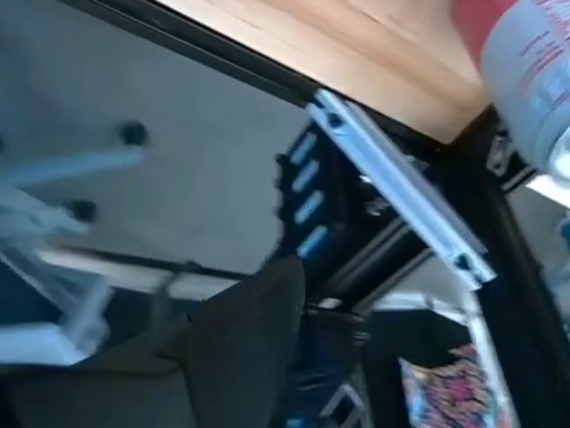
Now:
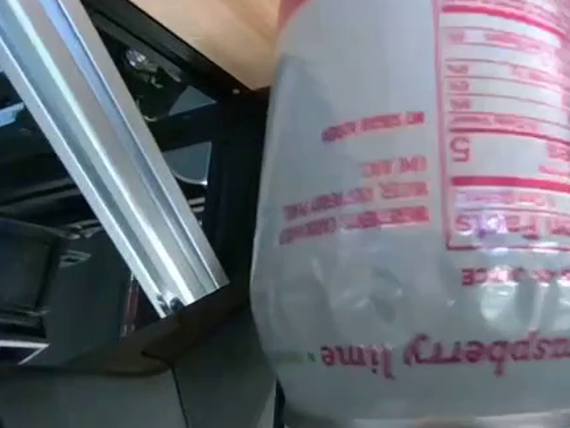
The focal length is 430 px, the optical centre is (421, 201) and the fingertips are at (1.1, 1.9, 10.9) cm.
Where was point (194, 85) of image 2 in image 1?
[413, 152]
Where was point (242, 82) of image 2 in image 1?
[437, 141]
